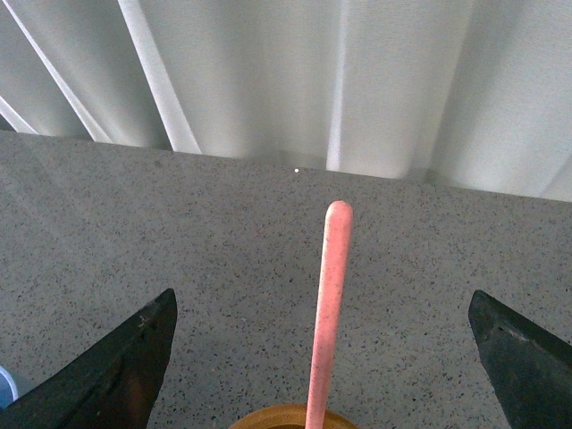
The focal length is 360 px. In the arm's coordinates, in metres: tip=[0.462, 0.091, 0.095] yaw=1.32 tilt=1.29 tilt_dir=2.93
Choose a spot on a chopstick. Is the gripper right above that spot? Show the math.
Chopstick: pixel (328, 313)
Where the gripper would land: (316, 322)
Gap right in the picture ≈ 0.004 m
Gap up in the picture ≈ 0.002 m
Picture right, in the arm's axes = (cos(yaw), sin(yaw)) = (cos(1.32), sin(1.32)) = (0.248, 0.969)
Picture up, in the arm's axes = (-sin(yaw), cos(yaw)) = (-0.969, 0.248)
Move = gap right × picture right + gap up × picture up = 0.004 × (0.248, 0.969) + 0.002 × (-0.969, 0.248) = (-0.001, 0.004) m
New position = tip + move = (0.462, 0.091) + (-0.001, 0.004) = (0.461, 0.095) m
Distance to move = √((-0.001)² + 0.004²) = 0.004 m
Lined up (within 0.02 m)? 0.004 < 0.02, so yes
